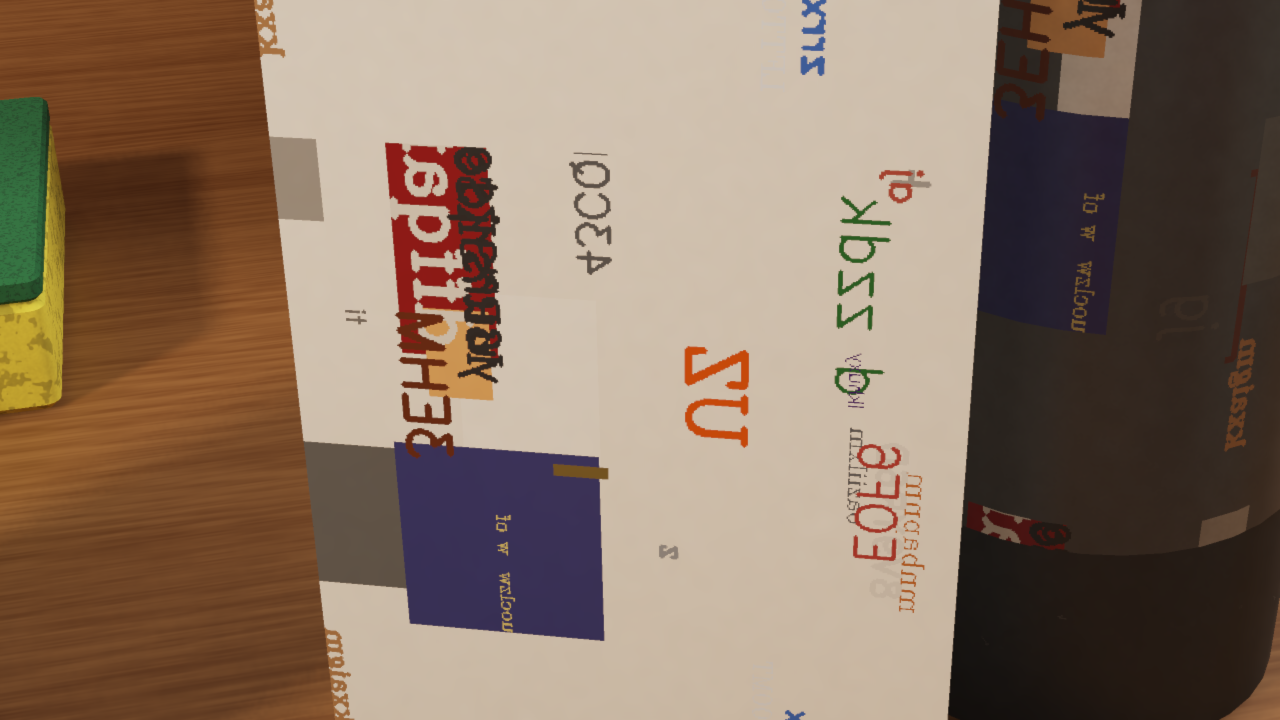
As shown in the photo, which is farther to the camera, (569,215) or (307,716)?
(307,716)

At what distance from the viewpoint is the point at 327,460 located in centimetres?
28.9

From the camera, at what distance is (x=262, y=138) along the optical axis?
23.37 inches

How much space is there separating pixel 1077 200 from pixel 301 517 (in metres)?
0.186

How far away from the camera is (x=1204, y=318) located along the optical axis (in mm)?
308

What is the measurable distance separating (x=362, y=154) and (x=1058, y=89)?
102mm

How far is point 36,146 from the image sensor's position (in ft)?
1.651

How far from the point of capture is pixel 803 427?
0.898 feet

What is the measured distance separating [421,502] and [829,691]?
0.065 m

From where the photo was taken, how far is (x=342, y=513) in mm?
294

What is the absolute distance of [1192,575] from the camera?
0.332m

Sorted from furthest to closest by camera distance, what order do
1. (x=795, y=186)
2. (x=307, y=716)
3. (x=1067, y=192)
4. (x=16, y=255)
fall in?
(x=16, y=255) → (x=307, y=716) → (x=1067, y=192) → (x=795, y=186)

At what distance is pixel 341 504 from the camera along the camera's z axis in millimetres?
293

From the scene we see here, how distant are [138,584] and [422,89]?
6.76 inches

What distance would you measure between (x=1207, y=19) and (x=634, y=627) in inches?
4.69

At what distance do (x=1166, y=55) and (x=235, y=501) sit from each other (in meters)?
0.220

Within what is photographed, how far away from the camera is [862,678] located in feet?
0.958

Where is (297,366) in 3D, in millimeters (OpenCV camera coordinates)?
(-48, 1, 283)

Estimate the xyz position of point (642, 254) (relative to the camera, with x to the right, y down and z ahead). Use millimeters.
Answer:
(0, -14, 265)

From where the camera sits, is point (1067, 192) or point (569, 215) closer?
point (569, 215)

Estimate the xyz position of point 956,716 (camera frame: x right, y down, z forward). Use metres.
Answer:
(0.056, 0.063, 0.355)

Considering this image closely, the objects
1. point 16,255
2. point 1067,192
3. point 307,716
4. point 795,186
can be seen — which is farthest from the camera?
point 16,255
